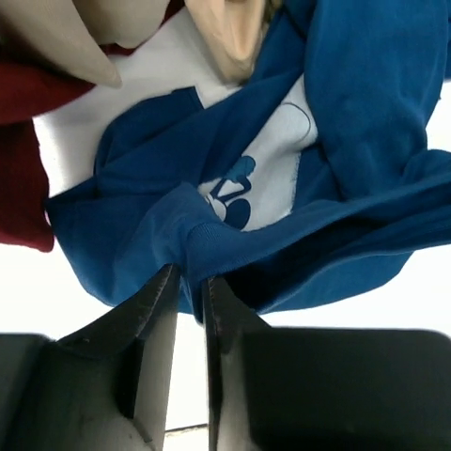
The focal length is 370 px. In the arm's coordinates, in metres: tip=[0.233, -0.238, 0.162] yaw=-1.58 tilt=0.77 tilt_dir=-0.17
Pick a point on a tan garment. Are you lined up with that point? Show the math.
Tan garment: pixel (58, 33)
Where the gripper would land if lowered straight down: (166, 229)
Error right in the image ~ -0.045 m
Error up in the image ~ 0.085 m
Image right, in the arm's axes = (cos(yaw), sin(yaw)) = (cos(-1.58), sin(-1.58)) = (-0.009, -1.000)
Image up, in the arm's axes = (-sin(yaw), cos(yaw)) = (1.000, -0.009)
Move = error right * image right + error up * image up = -0.045 * (-0.009, -1.000) + 0.085 * (1.000, -0.009) = (0.085, 0.044) m
New position = tip + move = (0.233, -0.238) + (0.085, 0.044) = (0.318, -0.194) m
Length of the move = sqrt(0.085**2 + 0.044**2) = 0.096 m
Lined up (within 0.02 m)? 0.096 >= 0.02, so no
